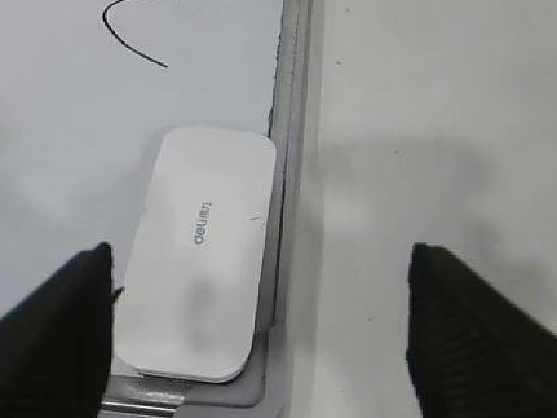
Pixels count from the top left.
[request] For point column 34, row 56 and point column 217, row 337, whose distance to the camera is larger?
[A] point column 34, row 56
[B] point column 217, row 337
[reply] A
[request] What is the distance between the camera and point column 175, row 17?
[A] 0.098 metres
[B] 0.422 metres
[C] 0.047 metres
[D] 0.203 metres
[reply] B
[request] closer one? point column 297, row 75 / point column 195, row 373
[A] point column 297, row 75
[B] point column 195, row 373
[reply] B
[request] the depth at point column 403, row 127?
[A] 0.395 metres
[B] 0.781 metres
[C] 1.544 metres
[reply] A
